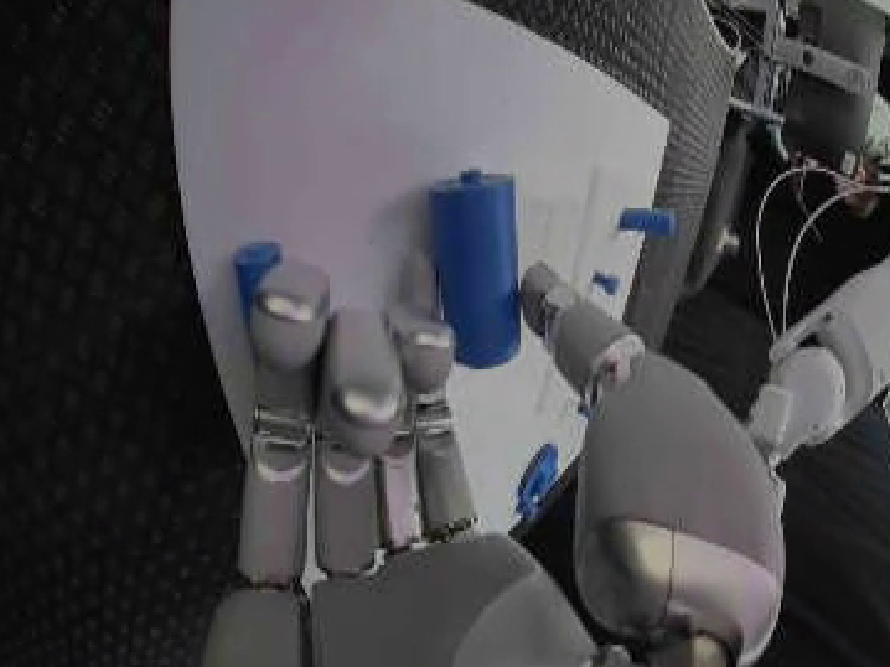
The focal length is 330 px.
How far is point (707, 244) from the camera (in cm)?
125.3
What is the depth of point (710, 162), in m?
0.508
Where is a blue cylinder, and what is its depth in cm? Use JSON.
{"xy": [479, 264], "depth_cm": 12.3}
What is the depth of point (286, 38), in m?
0.072
